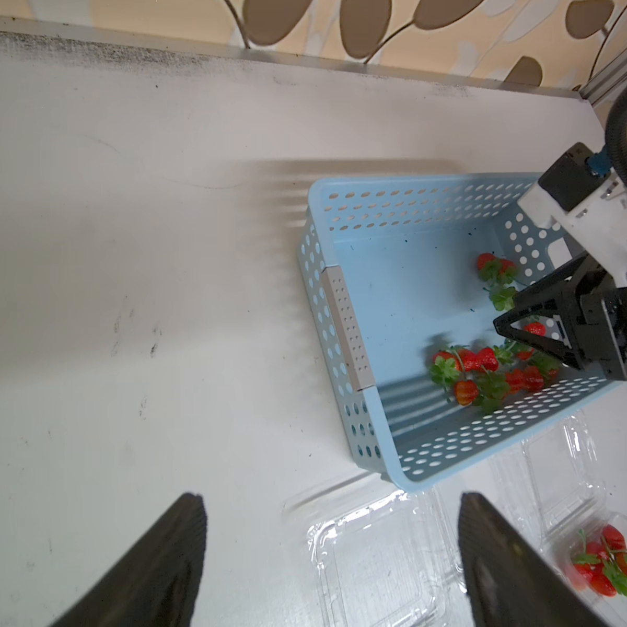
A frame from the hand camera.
What is the current distance between the fingertips and the blue basket at pixel <395, 236>?
(A) 169 mm
(B) 315 mm
(B) 315 mm
Does the end effector need a leftward or rightward shift to align with the strawberry at pixel <465, 388>?
(A) right
(B) left
(A) right
How far does the hand need to go straight ahead to be even with the strawberry at pixel <465, 388>?
(A) 364 mm
(B) 114 mm
(C) 651 mm
(D) 203 mm
(D) 203 mm
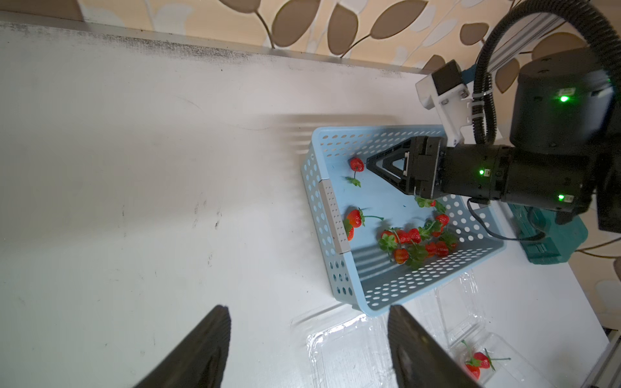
What is the current distance between the fingertips and the blue basket at pixel <372, 283>?
(A) 248 mm
(B) 448 mm
(C) 75 mm
(D) 137 mm
(A) 248 mm
Does the end effector need a leftward or rightward shift to align with the strawberry at pixel <402, 255>?
(A) left
(B) right
(B) right
How far does the hand need to go straight ahead to be even with the strawberry at pixel <402, 255>?
(A) 382 mm
(B) 201 mm
(B) 201 mm
